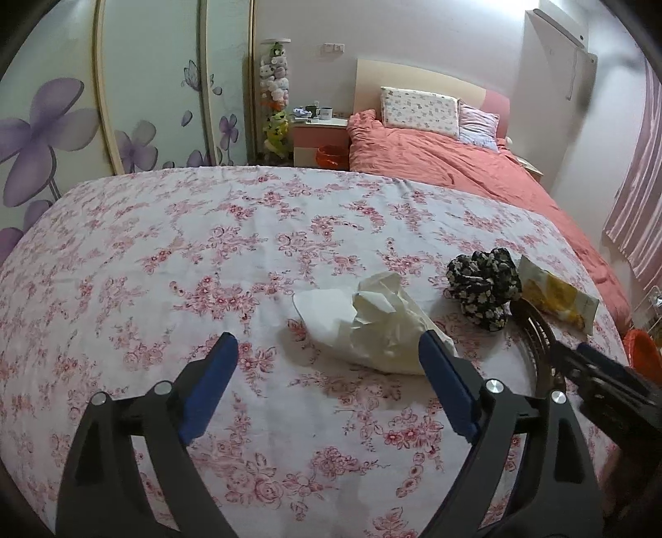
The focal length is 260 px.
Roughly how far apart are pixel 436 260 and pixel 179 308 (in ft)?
0.803

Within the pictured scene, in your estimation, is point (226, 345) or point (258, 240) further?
point (258, 240)

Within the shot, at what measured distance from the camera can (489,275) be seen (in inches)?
7.08

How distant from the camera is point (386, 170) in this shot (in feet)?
3.423

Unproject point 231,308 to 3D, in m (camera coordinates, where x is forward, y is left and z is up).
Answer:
(0.188, 0.078, -0.030)

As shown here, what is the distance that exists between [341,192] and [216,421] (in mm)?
297

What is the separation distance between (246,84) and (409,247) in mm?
2118

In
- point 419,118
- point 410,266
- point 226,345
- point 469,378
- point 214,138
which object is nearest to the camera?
point 469,378

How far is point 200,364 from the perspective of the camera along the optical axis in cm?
8.2

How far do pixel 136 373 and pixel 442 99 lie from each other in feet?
7.446

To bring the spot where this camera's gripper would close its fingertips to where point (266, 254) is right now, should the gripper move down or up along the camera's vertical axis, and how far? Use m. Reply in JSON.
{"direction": "up", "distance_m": 0.050}

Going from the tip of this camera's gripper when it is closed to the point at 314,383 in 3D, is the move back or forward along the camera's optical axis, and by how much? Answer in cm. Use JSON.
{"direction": "forward", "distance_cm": 2.2}

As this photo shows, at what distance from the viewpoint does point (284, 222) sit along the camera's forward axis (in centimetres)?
27.3

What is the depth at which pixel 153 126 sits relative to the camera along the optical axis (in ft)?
2.486

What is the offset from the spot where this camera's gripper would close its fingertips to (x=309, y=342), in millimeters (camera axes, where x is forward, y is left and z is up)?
(44, 15, -16)

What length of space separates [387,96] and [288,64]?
859 millimetres

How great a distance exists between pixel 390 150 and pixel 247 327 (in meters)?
1.286

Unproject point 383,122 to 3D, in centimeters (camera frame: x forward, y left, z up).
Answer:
(162.7, -39.3, 109.3)

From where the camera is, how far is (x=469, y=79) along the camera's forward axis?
59.18 inches

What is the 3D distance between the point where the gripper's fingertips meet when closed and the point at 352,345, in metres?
0.033

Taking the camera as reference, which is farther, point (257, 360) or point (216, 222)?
point (216, 222)

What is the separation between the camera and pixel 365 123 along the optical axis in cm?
152.8

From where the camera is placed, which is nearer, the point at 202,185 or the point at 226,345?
the point at 226,345

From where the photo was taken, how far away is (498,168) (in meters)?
1.349

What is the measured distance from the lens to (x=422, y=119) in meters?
1.603

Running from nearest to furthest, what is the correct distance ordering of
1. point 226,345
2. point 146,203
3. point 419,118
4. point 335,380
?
1. point 226,345
2. point 335,380
3. point 146,203
4. point 419,118

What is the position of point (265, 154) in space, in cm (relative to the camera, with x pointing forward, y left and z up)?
(200.0, 56.5, 100.4)
